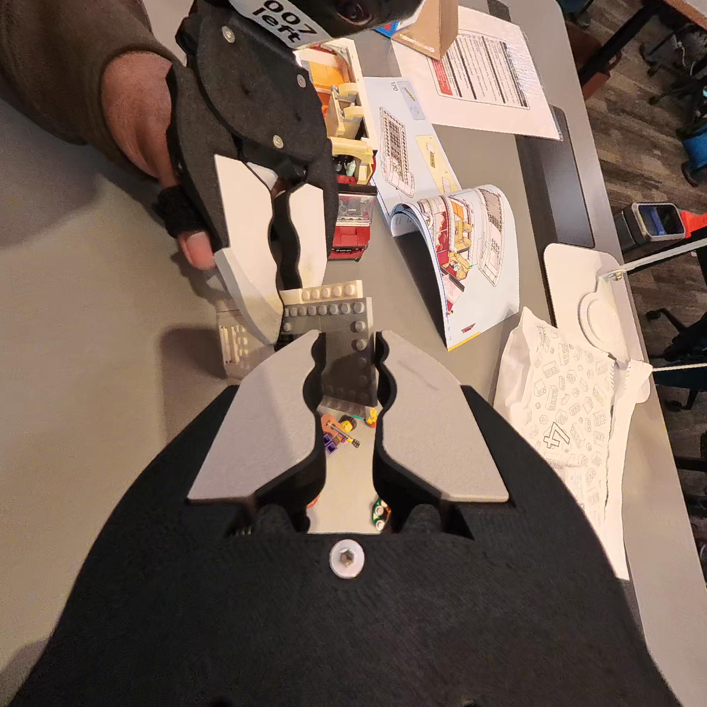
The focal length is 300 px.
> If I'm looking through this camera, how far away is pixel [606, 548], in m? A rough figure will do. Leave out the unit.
0.34
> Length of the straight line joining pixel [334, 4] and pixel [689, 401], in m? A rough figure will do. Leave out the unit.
2.65
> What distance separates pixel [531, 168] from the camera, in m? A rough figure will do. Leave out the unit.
0.44
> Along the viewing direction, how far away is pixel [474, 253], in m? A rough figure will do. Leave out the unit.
0.31
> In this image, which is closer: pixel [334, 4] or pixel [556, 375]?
pixel [334, 4]
